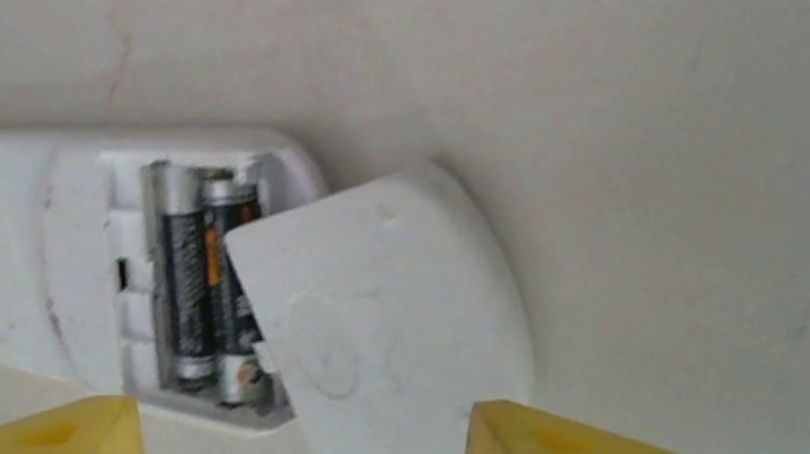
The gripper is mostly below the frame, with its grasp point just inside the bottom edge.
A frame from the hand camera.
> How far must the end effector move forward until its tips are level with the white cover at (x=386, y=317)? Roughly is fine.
Looks like 3 centimetres.
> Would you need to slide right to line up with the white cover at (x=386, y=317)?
yes
